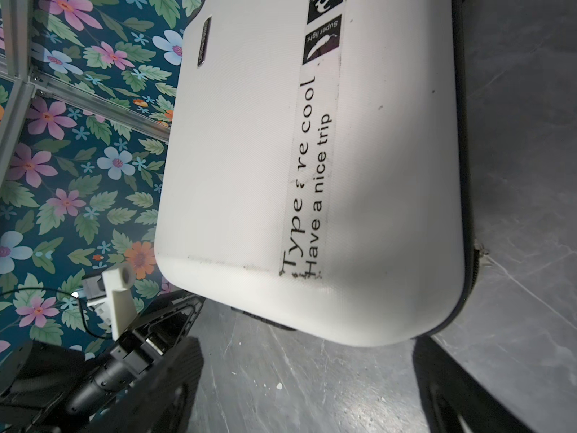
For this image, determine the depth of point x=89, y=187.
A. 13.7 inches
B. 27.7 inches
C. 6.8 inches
B.
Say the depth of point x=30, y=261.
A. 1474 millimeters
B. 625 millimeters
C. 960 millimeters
B.
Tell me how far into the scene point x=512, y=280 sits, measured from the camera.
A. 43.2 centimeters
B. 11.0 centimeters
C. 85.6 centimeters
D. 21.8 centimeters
D.
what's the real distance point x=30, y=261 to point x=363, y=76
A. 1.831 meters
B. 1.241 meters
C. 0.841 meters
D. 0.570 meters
C.
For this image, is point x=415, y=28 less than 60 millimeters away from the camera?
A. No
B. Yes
A.
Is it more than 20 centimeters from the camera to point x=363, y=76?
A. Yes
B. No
B.
